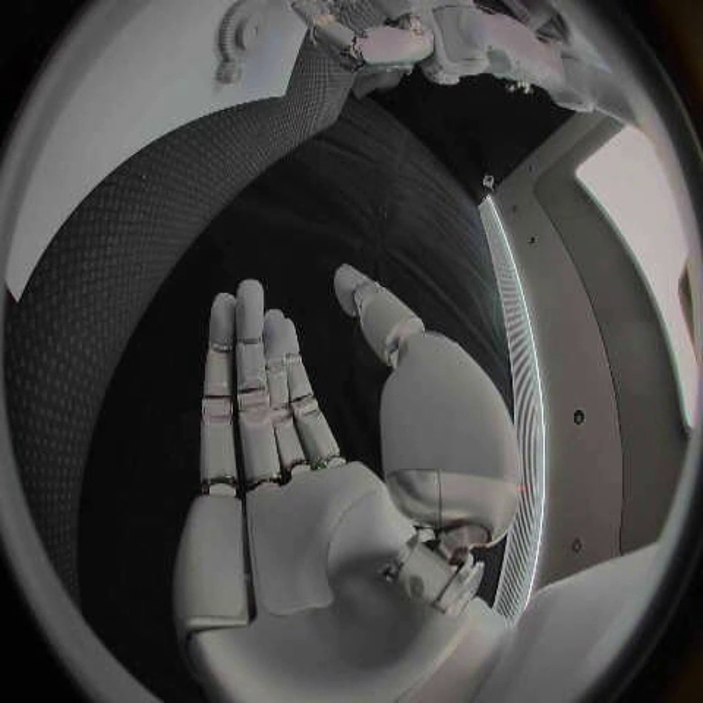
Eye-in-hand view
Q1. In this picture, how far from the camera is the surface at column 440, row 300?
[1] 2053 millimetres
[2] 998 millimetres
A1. [2] 998 millimetres

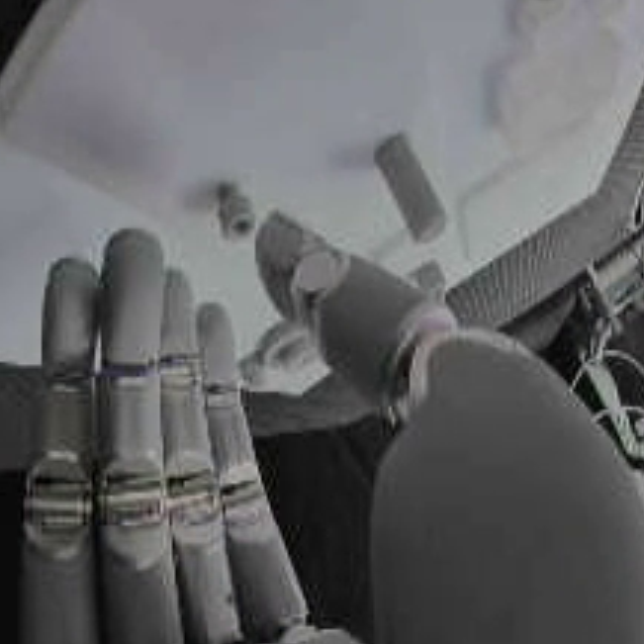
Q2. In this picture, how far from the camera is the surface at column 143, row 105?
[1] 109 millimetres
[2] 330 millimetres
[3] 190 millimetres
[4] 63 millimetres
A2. [1] 109 millimetres

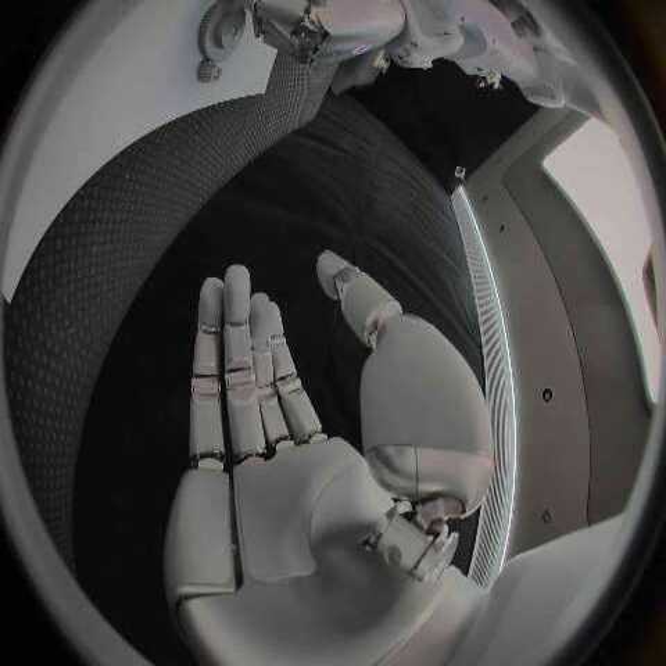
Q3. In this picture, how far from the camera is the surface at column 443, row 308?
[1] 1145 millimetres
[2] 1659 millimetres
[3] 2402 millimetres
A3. [1] 1145 millimetres

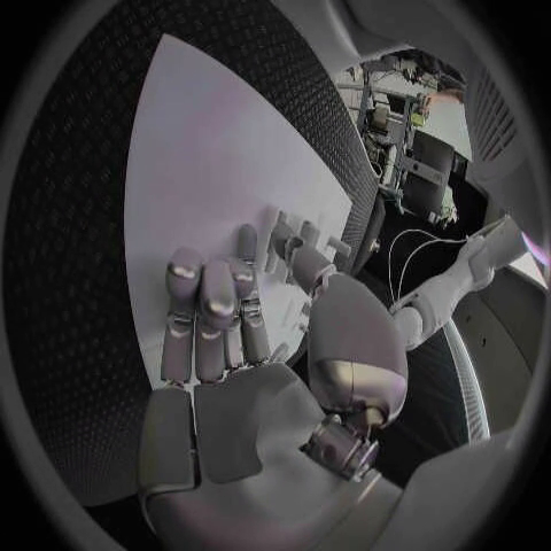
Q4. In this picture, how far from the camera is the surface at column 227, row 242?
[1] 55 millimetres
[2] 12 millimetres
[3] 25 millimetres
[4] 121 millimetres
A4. [4] 121 millimetres

